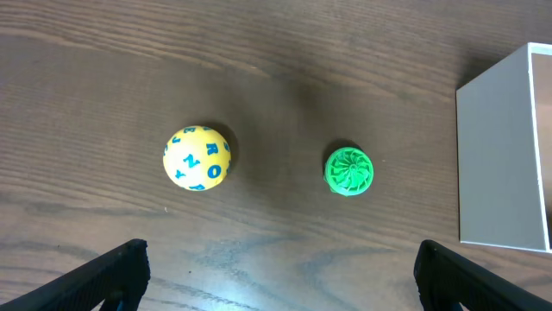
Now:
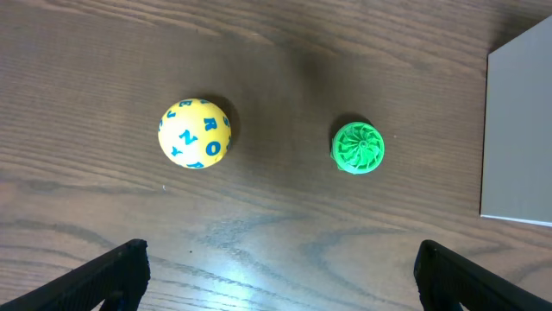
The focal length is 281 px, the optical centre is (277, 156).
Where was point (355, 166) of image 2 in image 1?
[347, 188]
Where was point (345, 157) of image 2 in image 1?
[337, 180]
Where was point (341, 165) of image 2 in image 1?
[334, 187]
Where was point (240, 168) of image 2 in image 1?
[238, 190]
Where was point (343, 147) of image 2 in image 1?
[335, 170]
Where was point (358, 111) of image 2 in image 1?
[349, 137]
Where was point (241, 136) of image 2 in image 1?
[240, 161]
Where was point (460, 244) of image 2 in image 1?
hidden
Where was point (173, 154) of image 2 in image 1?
[177, 176]
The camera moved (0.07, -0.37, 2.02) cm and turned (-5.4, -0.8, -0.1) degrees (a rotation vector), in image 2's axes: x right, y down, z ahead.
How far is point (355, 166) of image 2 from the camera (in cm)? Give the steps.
Same point in image 1: (347, 188)
Lens distortion: small
With the camera's turn undone = (347, 188) rotated by (5.4, 0.8, 0.1) degrees = (351, 162)
Shift in x = 351 - 355 = -4 px, too small to triangulate
Depth ≈ 27.4 cm
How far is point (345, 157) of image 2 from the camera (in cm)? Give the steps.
Same point in image 1: (337, 180)
Lens distortion: small
With the camera's turn undone = (337, 180) rotated by (5.4, 0.8, 0.1) degrees = (341, 154)
Shift in x = 341 - 345 = -4 px, too small to triangulate
Depth ≈ 27.4 cm
